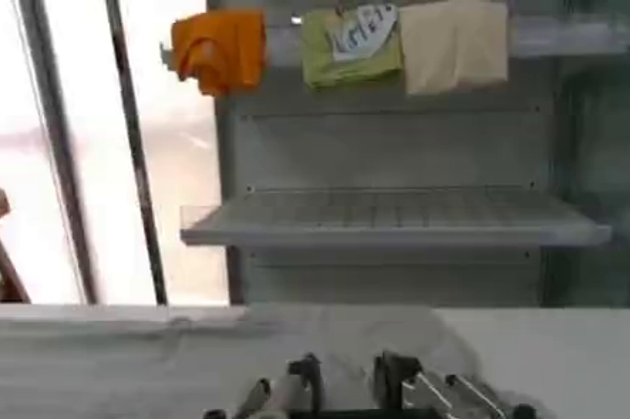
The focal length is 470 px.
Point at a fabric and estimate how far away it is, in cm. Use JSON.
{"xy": [326, 73], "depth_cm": 88.8}
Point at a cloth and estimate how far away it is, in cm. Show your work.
Location: (455, 30)
Endpoints: (404, 51), (506, 39)
Apparent size = √((506 - 404)² + (51 - 39)²) = 103 px
Actual size ≈ 18.5 cm
Distance from the camera = focal length · actual size / apparent size = 470 · 18.5 / 103 = 84.4 cm
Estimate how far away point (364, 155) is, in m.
1.310
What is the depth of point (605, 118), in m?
1.016
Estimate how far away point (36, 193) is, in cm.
175.7
